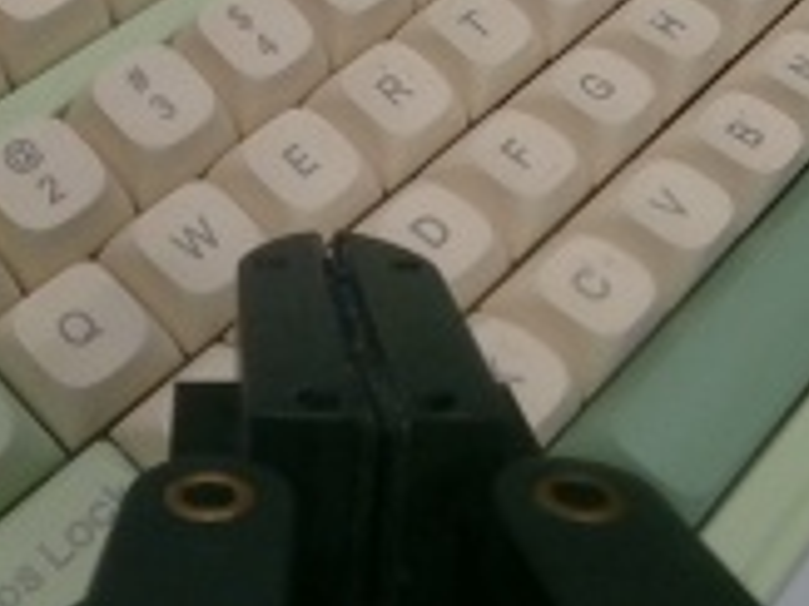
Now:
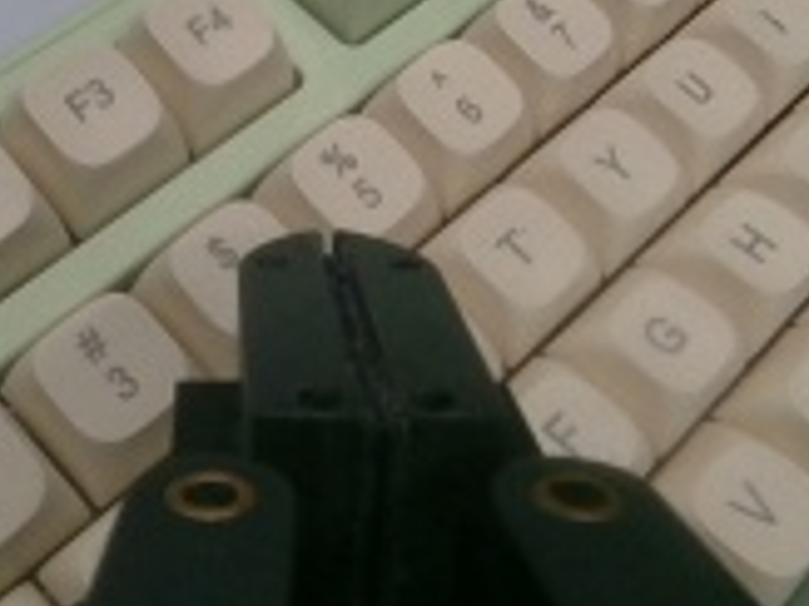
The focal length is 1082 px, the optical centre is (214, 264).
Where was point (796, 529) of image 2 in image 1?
[703, 217]
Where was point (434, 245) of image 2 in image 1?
[409, 24]
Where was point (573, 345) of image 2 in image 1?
[529, 97]
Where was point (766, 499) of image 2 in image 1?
[679, 198]
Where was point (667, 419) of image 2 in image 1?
[601, 144]
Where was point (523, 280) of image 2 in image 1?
[482, 46]
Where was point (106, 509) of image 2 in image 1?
[152, 206]
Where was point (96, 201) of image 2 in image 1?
out of view
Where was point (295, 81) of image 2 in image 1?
out of view
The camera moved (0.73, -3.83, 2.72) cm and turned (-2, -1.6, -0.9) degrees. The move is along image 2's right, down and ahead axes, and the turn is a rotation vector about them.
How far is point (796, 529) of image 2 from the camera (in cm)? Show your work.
Same point in image 1: (703, 217)
Lens distortion: small
Corrected for the turn = (703, 217) rotated by (2, 1.6, 0.9) degrees = (742, 186)
Parallax in y = 186 - 529 = -343 px
Pixels from centre = 186 - 264 = -78 px
Depth = (focal length * move down - pixels from centre * move ahead) / parallax = (1082 * (-3.83) - (-78) * 2.72) / (-343) = (-4144.06 - (-212.16)) / (-343) = -3931.9 / (-343) = 11.5 cm
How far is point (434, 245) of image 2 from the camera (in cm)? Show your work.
Same point in image 1: (409, 24)
Lens distortion: small
Corrected for the turn = (409, 24) rotated by (2, 1.6, 0.9) degrees = (446, -14)
Parallax in y = -14 - 245 = -259 px
Pixels from centre = -14 - 264 = -278 px
Depth = (focal length * move down - pixels from centre * move ahead) / parallax = (1082 * (-3.83) - (-278) * 2.72) / (-259) = (-4144.06 - (-756.16)) / (-259) = -3387.9 / (-259) = 13.1 cm
